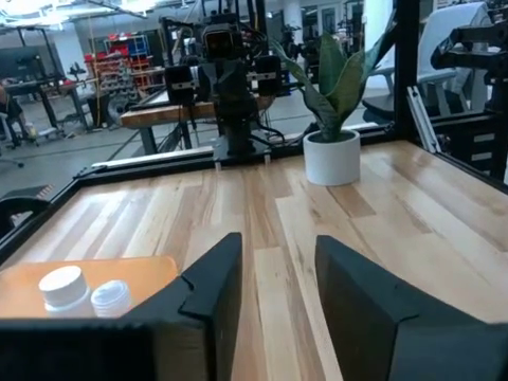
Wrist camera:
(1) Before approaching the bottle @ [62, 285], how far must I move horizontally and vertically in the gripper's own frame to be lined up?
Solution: 18.3 cm left, then 12.9 cm down
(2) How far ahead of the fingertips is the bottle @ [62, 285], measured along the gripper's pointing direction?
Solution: 16.6 cm
